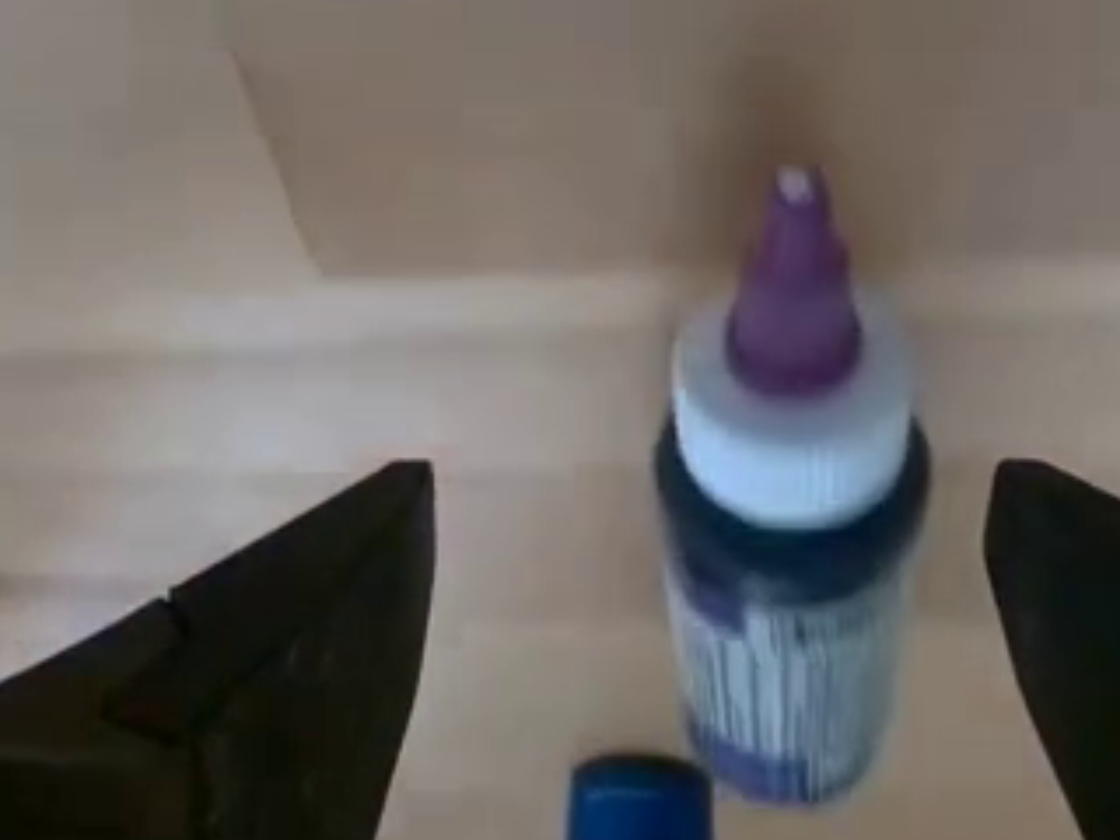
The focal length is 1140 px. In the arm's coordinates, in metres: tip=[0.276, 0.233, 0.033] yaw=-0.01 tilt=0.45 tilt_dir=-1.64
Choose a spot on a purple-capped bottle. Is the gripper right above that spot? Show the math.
Purple-capped bottle: at (827, 376)
Where the gripper would land: (675, 190)
Error right in the image ≈ 0.016 m
Error up in the image ≈ -0.004 m
Image right, in the arm's axes = (cos(yaw), sin(yaw)) = (cos(-0.01), sin(-0.01)) = (1.000, -0.010)
Image up, in the arm's axes = (-sin(yaw), cos(yaw)) = (0.010, 1.000)
Move = error right × image right + error up × image up = 0.016 × (1.000, -0.010) + (-0.004) × (0.010, 1.000) = (0.016, -0.004) m
New position = tip + move = (0.276, 0.233) + (0.016, -0.004) = (0.292, 0.229) m
Length of the move = √(0.016² + (-0.004)²) = 0.016 m
Lined up (within 0.02 m)? 0.016 < 0.02, so yes
